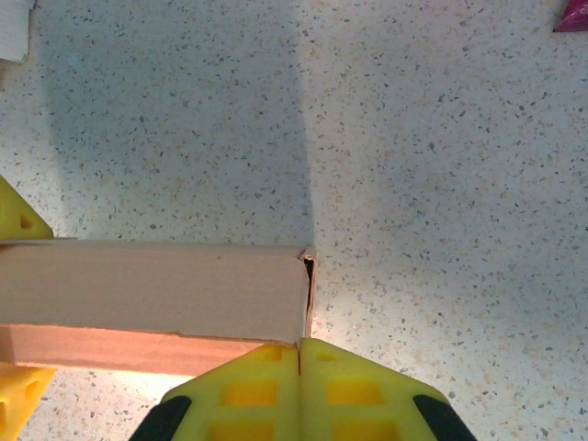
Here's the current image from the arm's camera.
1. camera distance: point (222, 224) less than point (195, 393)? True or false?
False
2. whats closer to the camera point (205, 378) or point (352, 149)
Point (205, 378)
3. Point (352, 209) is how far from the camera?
21.9 cm
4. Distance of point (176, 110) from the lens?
24.0 cm
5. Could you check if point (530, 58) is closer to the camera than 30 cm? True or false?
True
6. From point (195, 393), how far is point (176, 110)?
21.5 cm
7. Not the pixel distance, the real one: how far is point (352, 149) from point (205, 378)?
18.0 cm
